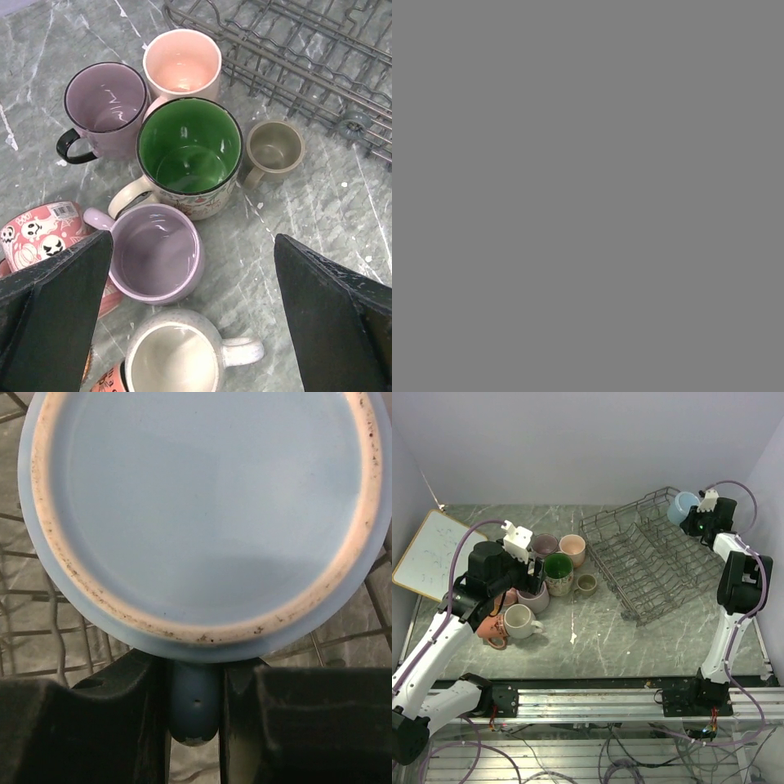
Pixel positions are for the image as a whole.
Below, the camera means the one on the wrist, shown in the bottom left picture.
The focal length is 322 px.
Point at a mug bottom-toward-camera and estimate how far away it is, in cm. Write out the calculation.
Pixel: (206, 505)
Opposite edges: (28, 527), (387, 527)
Size in the image = 387 - 28 = 359 px
Real size ≈ 9.7 cm
Distance from the camera = focal length · real size / size in the image = 322 · 9.7 / 359 = 8.7 cm
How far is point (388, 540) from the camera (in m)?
0.221
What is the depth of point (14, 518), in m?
0.268
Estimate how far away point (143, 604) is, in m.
0.084
